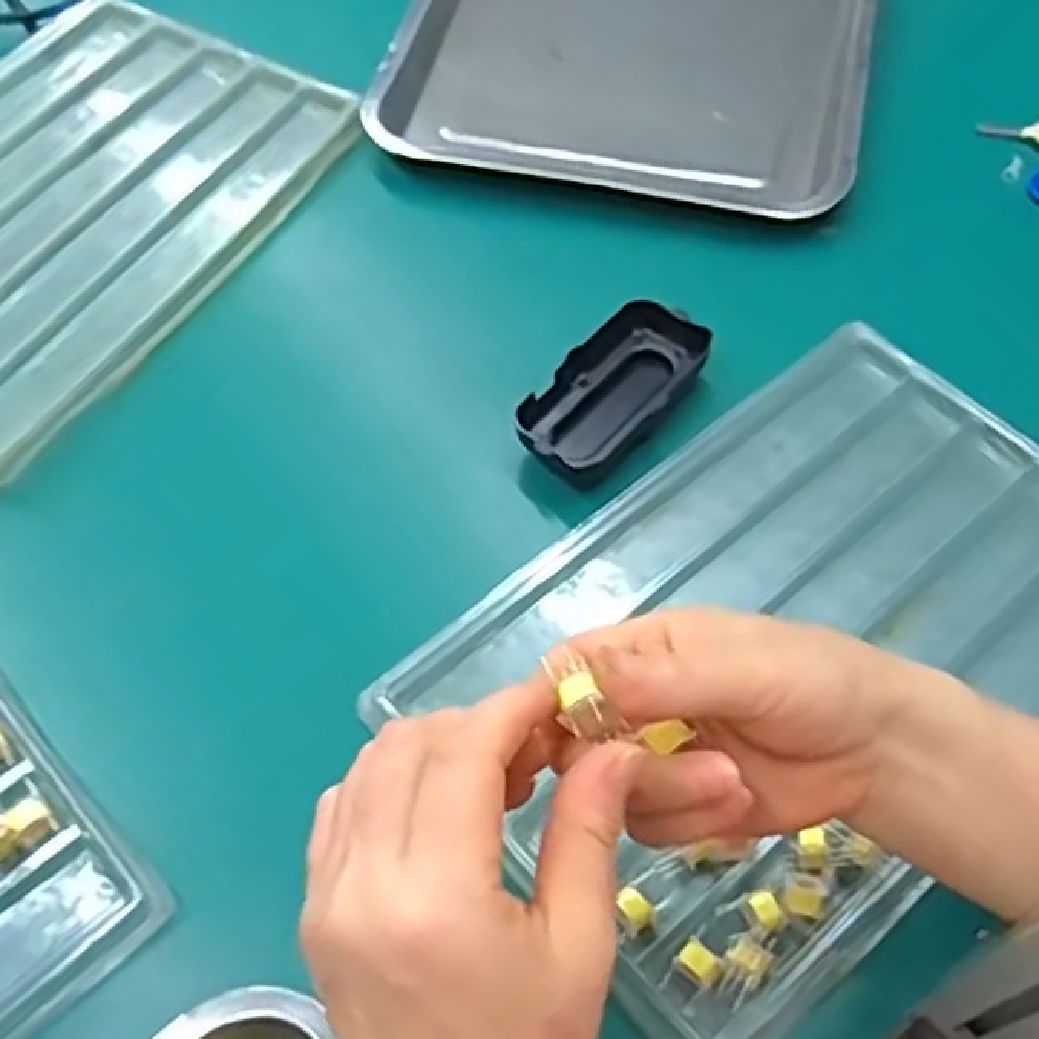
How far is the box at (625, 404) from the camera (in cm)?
53.8
